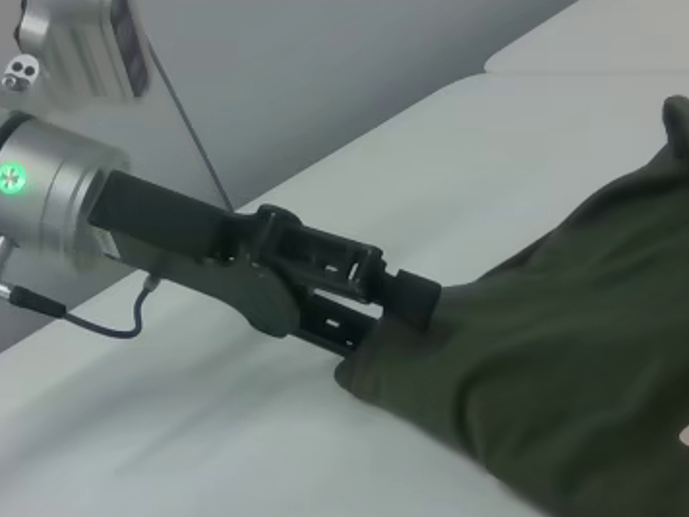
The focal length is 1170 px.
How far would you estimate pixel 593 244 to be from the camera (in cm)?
54.1

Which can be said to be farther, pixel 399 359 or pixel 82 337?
pixel 82 337

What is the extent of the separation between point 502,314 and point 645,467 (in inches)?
5.74

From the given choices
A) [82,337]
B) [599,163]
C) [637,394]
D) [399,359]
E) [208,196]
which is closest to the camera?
[637,394]

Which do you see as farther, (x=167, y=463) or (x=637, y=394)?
(x=167, y=463)

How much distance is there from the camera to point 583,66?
810mm

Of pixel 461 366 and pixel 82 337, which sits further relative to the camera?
pixel 82 337

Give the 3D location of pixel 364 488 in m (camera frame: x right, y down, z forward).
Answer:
(0.008, 0.090, 0.457)

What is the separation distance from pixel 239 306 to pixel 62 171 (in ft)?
0.334

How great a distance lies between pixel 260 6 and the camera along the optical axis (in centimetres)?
91.0

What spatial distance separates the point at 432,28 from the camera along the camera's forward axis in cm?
97.3

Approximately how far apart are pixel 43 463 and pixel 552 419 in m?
0.300

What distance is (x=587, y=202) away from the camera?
0.568m

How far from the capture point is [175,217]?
0.510 meters

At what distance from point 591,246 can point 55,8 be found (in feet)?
0.945

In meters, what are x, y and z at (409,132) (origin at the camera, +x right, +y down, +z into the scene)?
(0.046, -0.090, 0.852)

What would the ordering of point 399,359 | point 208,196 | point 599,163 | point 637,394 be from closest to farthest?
point 637,394 → point 399,359 → point 599,163 → point 208,196

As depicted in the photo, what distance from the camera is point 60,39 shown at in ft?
1.973

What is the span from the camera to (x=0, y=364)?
0.784m

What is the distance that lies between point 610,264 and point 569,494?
0.160 metres

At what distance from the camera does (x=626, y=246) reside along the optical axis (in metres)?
0.529

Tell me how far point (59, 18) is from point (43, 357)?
0.258 m

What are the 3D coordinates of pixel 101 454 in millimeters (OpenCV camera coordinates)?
(-124, 100, 590)
